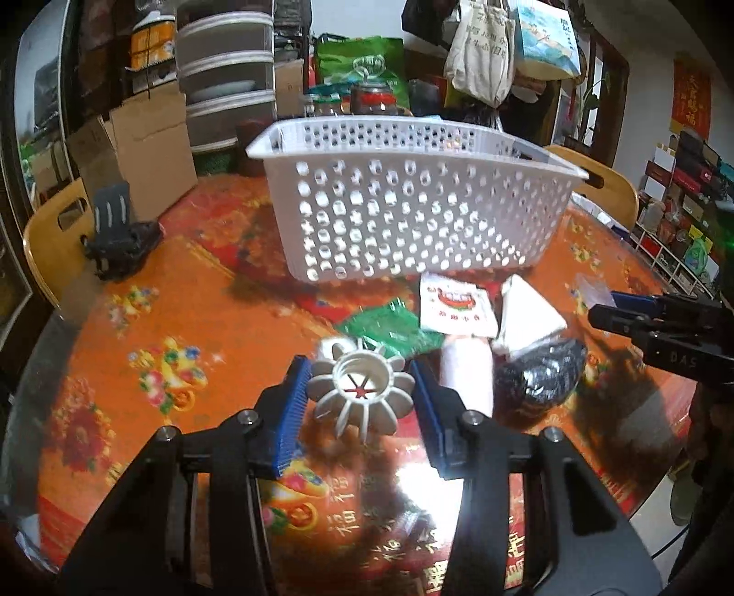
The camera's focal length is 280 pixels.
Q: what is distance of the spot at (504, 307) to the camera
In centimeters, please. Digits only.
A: 20.9
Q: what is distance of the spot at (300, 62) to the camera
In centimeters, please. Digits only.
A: 75.6
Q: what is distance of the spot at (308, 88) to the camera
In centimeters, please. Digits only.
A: 88.6
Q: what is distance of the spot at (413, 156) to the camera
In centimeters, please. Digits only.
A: 16.4
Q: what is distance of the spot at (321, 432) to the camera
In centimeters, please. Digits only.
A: 15.2
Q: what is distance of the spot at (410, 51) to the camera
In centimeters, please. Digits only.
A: 100.3
